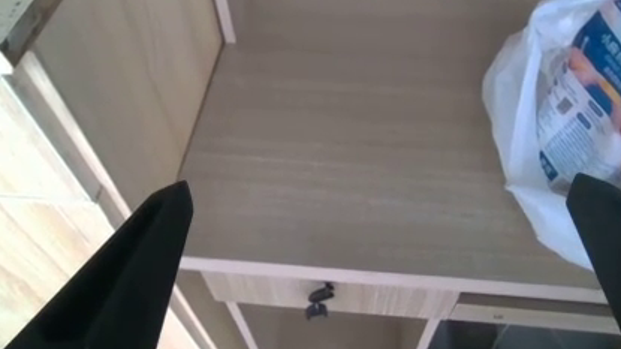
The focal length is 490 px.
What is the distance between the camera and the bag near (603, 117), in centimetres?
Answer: Estimated at 44.7 centimetres.
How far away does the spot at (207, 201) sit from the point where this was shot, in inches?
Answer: About 20.2 inches from the camera.
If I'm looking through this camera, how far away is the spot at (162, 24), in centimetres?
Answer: It's about 48.0 centimetres away.
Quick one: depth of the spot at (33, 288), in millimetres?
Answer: The spot at (33, 288) sits about 542 millimetres away.
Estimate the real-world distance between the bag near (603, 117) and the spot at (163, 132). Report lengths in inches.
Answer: 16.1 inches or so.
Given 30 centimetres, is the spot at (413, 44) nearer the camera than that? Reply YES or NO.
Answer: NO
